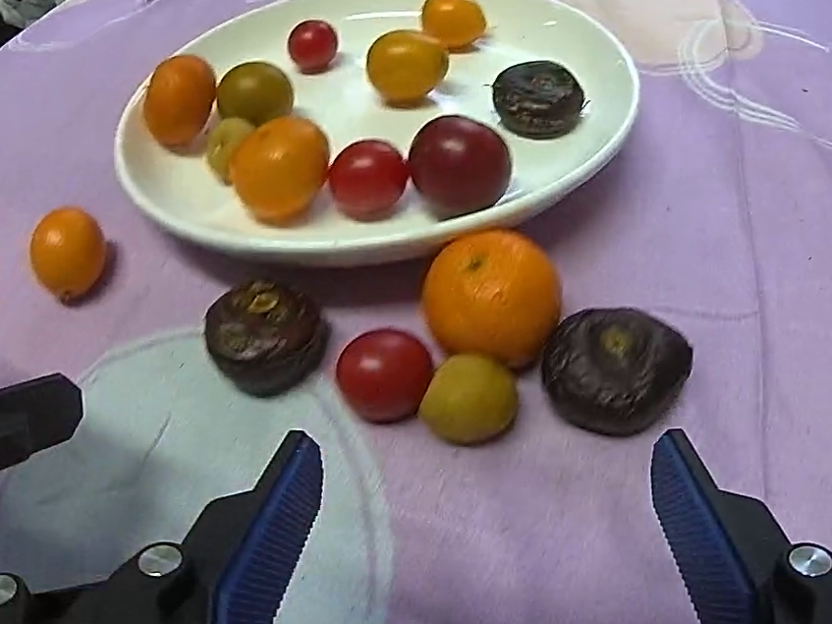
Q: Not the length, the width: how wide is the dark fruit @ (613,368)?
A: 4.2 cm
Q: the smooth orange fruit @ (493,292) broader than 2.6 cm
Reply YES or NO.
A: YES
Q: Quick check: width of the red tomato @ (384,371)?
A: 2.8 cm
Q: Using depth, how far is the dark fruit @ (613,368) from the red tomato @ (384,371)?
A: 6.8 cm
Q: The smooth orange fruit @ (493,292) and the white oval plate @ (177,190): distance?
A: 16.6 cm
